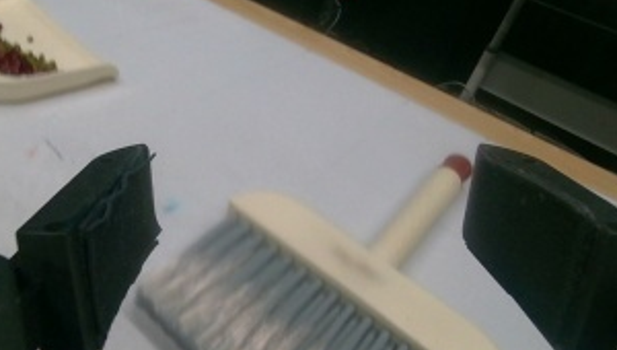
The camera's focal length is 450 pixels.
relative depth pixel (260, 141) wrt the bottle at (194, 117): not visible
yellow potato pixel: not in view
